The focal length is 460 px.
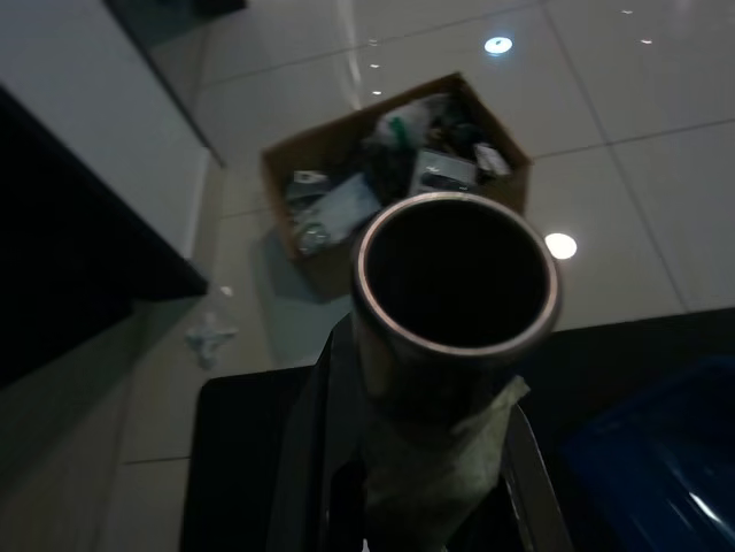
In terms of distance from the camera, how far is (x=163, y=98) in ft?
3.267

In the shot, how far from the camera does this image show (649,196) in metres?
0.906

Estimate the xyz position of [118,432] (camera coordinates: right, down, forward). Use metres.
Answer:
(-0.493, 0.305, 0.910)

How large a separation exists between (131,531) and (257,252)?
0.591 metres

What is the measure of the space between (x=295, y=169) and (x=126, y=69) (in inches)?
14.89

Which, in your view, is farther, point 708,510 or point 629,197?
point 629,197

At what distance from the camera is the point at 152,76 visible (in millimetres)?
966

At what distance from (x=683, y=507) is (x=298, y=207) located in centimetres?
83.2

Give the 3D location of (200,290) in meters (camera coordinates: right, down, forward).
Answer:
(-0.370, 0.025, 1.025)

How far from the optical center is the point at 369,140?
911mm

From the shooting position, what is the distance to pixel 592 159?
3.194ft

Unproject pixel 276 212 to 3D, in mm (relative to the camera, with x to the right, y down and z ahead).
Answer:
(-174, -129, 890)

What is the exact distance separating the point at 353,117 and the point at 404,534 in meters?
0.955

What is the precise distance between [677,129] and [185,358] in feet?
3.744

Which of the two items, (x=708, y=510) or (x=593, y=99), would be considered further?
(x=593, y=99)

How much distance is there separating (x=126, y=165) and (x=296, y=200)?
33.0 centimetres

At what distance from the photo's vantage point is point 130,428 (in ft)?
2.985

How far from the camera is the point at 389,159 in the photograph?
2.828 feet

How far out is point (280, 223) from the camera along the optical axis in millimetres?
878

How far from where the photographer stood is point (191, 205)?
1037 millimetres

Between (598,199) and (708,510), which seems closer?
(708,510)
